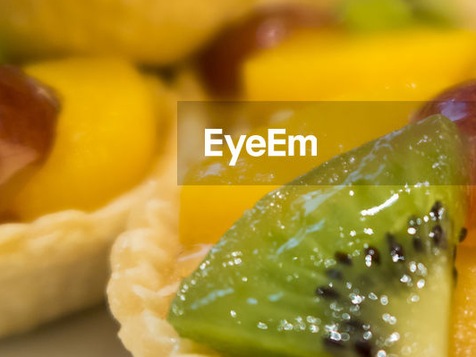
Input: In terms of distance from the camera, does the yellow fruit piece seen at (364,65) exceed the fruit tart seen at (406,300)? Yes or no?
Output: Yes
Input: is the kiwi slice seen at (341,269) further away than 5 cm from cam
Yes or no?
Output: Yes
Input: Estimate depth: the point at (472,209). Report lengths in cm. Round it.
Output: 11 cm
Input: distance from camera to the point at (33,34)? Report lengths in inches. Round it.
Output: 6 in
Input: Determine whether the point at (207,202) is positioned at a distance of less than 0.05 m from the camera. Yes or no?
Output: No
